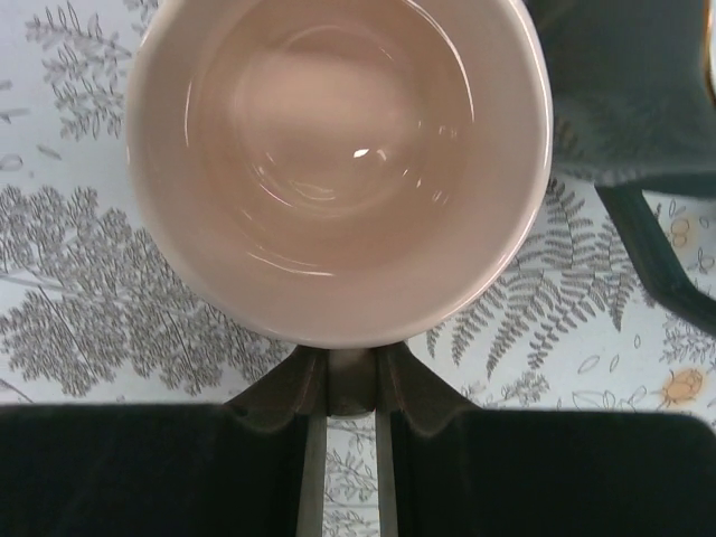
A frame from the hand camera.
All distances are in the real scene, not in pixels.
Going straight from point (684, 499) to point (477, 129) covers 3.8 inches.
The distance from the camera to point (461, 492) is 1.4 inches.
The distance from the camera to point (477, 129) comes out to 4.4 inches.
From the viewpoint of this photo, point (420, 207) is 4.9 inches away.
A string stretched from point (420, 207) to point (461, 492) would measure 3.7 inches.
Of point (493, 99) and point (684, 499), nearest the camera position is point (684, 499).
